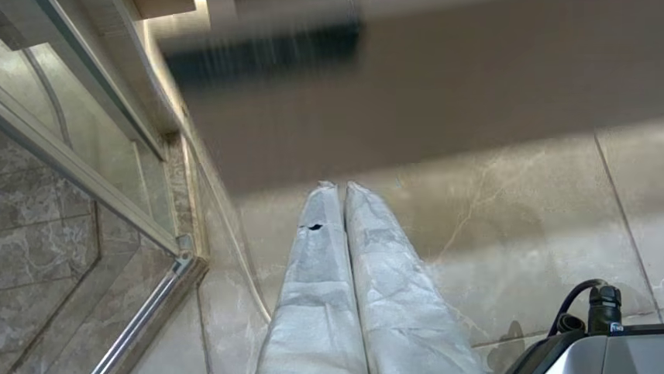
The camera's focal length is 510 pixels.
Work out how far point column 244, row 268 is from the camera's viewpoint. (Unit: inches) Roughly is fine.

About 25 inches

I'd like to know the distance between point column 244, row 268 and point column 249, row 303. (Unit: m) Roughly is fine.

About 0.05 meters

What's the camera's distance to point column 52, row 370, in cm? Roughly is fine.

About 53 centimeters

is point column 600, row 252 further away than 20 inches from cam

Yes

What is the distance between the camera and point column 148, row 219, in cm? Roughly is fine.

About 47 centimeters

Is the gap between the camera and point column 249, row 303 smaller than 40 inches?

Yes

